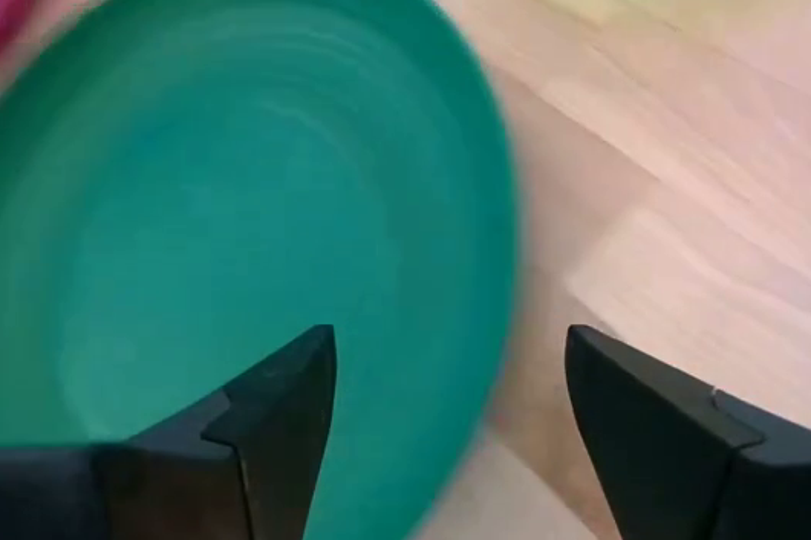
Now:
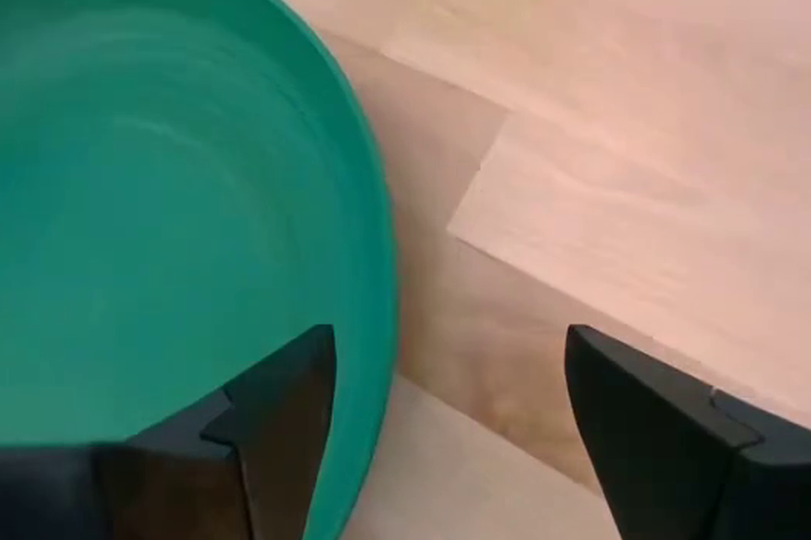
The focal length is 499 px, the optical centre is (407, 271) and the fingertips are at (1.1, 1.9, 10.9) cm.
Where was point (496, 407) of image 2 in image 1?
[572, 477]
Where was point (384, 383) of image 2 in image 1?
[466, 426]
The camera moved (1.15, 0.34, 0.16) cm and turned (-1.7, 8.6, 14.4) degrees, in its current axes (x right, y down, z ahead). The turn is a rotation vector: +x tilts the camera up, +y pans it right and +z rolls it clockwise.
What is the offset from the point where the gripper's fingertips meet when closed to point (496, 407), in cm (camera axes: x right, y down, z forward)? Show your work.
Match in image 1: (572, 477)
Lens distortion: small
Corrected for the turn = (572, 477) rotated by (1.7, -8.6, -14.4) degrees = (533, 416)
Shift in x = 533 - 496 = 37 px
Pixels from centre = 533 - 407 = 126 px
Depth = (focal length * move right - pixels from centre * move ahead) / shift = (499 * 1.15 - 126 * 0.16) / 37 = (573.85 - 20.16) / 37 = 553.69 / 37 = 15.0 cm
Right of the camera = (x - centre x) * depth / focal length = (496 - 407) * 15.0 / 499 = 2.7 cm
Down from the camera = (y - centre y) * depth / focal length = (407 - 271) * 15.0 / 499 = 4.1 cm
From the fingertips = (right, down, depth) - fingertips = (2.7, 4.1, 15.0) - (1.1, 1.9, 10.9) = (1.6, 2.2, 4.1) cm
Between the fingers? no
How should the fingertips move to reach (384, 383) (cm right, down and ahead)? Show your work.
Match in image 1: (466, 426)
Lens distortion: small
Corrected for the turn = (466, 426) rotated by (1.7, -8.6, -14.4) degrees = (425, 398)
Shift in x = 425 - 384 = 41 px
Pixels from centre = 425 - 407 = 18 px
Depth = (focal length * move right - pixels from centre * move ahead) / shift = (499 * 1.15 - 18 * 0.16) / 41 = (573.85 - 2.88) / 41 = 570.97 / 41 = 13.9 cm
Right of the camera = (x - centre x) * depth / focal length = (384 - 407) * 13.9 / 499 = -0.6 cm
Down from the camera = (y - centre y) * depth / focal length = (383 - 271) * 13.9 / 499 = 3.1 cm
From the fingertips = (right, down, depth) - fingertips = (-0.6, 3.1, 13.9) - (1.1, 1.9, 10.9) = (-1.7, 1.2, 3.0) cm
Between the fingers? no
